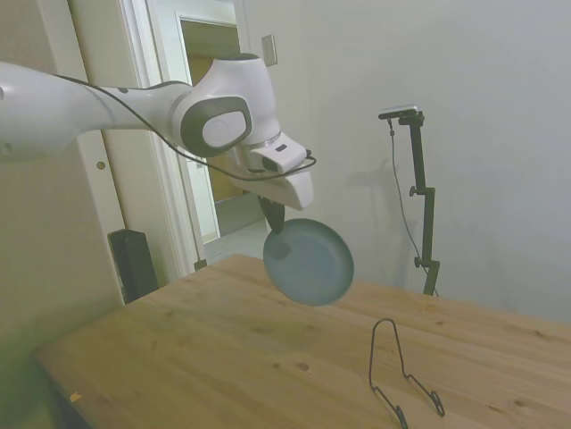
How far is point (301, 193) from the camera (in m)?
0.59
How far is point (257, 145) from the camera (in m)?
0.57
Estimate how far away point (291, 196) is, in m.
0.60
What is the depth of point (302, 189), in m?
0.59
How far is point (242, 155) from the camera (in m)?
0.59
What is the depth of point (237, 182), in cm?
70.5
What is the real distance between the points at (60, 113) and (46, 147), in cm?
4.0
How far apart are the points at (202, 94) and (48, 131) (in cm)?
19.6
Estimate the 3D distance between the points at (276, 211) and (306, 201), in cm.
9.6
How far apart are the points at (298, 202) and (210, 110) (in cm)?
20.9
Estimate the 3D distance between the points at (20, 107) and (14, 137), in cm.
3.1
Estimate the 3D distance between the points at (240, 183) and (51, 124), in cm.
35.8
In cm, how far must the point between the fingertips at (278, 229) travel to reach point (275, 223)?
2.7
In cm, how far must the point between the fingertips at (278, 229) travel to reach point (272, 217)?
4.1
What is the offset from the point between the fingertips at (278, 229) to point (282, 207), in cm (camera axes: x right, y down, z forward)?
0.8, -4.4, -4.3
